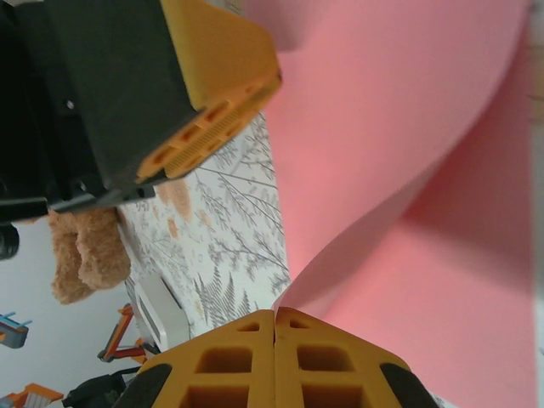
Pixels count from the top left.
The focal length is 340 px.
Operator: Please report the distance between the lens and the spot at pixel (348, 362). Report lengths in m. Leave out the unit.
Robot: 0.068
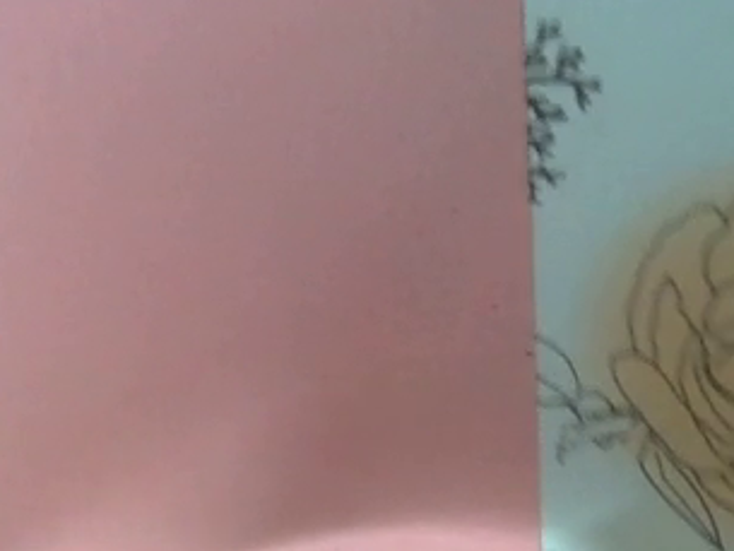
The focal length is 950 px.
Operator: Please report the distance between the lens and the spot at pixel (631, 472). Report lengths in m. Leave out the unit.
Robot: 0.078
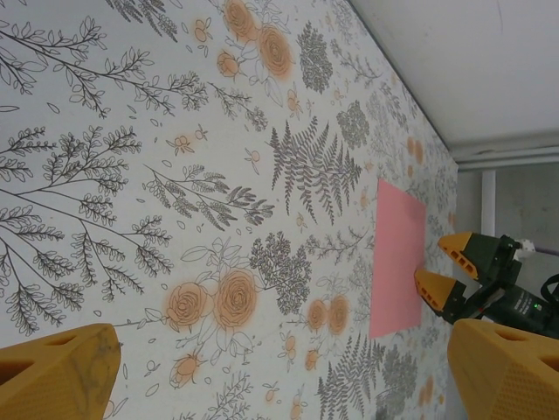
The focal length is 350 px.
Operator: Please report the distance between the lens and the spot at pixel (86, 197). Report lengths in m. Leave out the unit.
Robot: 0.165
